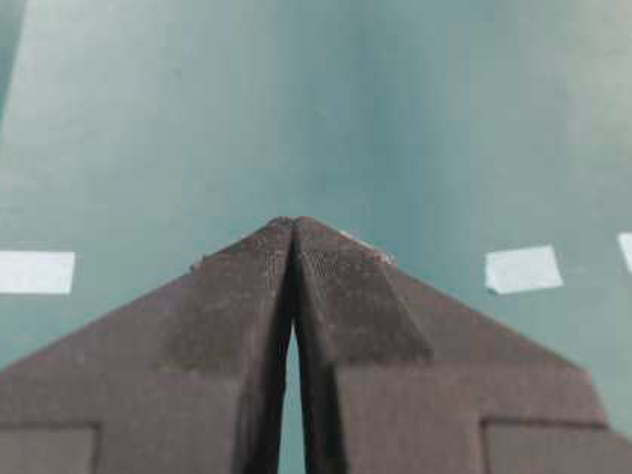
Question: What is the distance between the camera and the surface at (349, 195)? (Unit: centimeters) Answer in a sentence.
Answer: The surface at (349, 195) sits 34.8 centimetres from the camera.

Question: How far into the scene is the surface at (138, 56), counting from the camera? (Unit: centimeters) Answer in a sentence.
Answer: Seen from the camera, the surface at (138, 56) lies at a depth of 38.8 centimetres.

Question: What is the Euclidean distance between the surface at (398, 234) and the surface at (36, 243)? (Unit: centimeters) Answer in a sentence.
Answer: Taking depth into account, the surface at (398, 234) and the surface at (36, 243) are 12.5 centimetres apart.

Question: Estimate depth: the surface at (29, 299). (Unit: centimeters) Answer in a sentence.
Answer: The surface at (29, 299) appears at a camera distance of 30.6 centimetres.

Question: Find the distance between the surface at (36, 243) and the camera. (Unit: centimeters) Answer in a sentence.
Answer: The depth of the surface at (36, 243) is 32.1 centimetres.

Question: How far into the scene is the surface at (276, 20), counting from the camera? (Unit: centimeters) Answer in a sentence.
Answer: The distance between the lens and the surface at (276, 20) is 41.1 centimetres.

